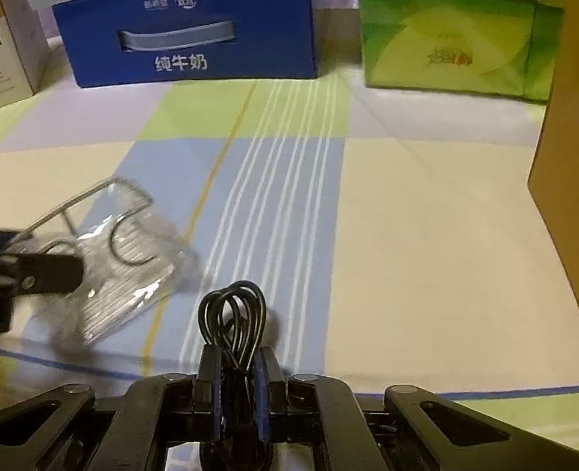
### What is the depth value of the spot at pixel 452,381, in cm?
about 16.4 centimeters

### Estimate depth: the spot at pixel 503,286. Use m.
about 0.194 meters

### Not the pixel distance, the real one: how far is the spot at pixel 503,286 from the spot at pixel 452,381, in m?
about 0.057 meters

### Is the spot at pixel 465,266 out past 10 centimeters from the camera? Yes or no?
yes

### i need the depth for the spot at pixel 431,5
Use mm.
about 276 millimeters

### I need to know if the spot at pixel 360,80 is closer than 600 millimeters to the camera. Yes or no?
yes

